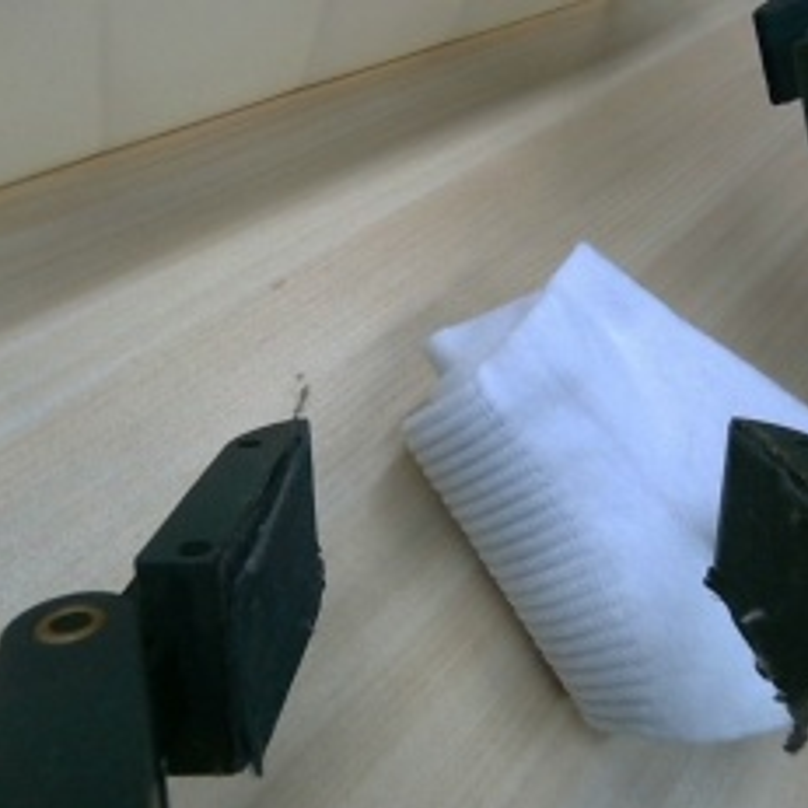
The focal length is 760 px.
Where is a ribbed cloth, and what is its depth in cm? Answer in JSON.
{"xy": [627, 487], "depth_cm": 14.1}
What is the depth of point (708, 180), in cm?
26.2
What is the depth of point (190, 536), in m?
0.070
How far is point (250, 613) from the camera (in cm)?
7.0
